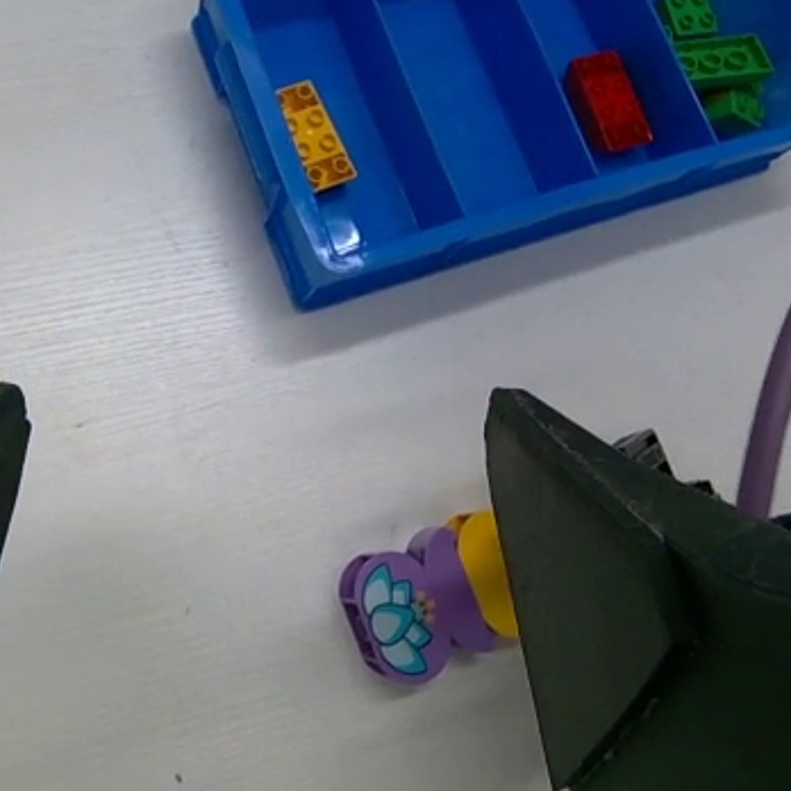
Question: The green brick at pixel (717, 60) is not as close as the purple lego at pixel (394, 614) to which side edge of the photo, right or left?
Answer: Left.

Question: To place a cup beside the purple lego at pixel (394, 614) on the side away from the green brick at pixel (717, 60), should it go right or left of the purple lego at pixel (394, 614) in the image?
Answer: Left.

